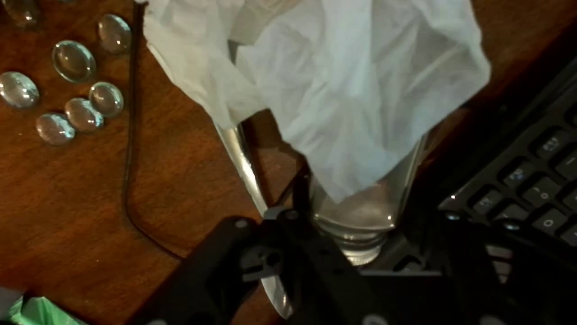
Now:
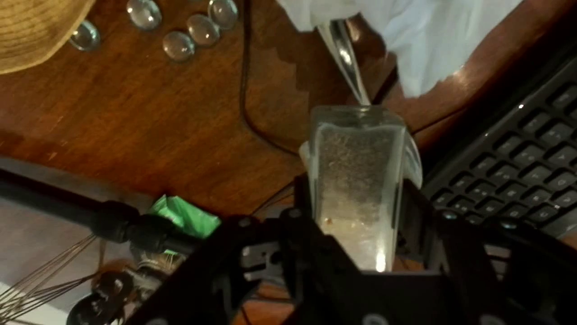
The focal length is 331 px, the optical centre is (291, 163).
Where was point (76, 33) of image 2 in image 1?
out of view
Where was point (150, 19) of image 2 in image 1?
[26, 96]
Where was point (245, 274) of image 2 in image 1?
on the gripper
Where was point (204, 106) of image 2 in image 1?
[83, 195]
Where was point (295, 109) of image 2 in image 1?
[187, 208]
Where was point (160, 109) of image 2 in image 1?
[30, 194]
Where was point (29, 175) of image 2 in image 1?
out of view
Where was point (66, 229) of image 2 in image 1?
out of view
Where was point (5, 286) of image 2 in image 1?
out of view
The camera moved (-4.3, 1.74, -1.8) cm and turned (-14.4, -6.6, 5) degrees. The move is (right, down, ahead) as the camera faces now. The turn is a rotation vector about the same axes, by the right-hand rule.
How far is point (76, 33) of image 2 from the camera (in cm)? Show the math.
In image 1: out of view, so can't triangulate
Estimated depth ≈ 20.8 cm
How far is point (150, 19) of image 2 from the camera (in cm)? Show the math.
In image 1: (26, 96)
Lens distortion: small
With the camera's turn undone = (26, 96) rotated by (14.4, 6.6, -5) degrees = (59, 35)
Disparity in x = 59 - 150 = -91 px
Pixels from centre = 59 - 291 = -232 px
Depth = (focal length · move right - pixels from centre · move ahead) / disparity = (331 · (-4.3) - (-232) · (-1.8)) / (-91) = (-1423.3 - 417.6) / (-91) = -1840.9 / (-91) = 20.2 cm
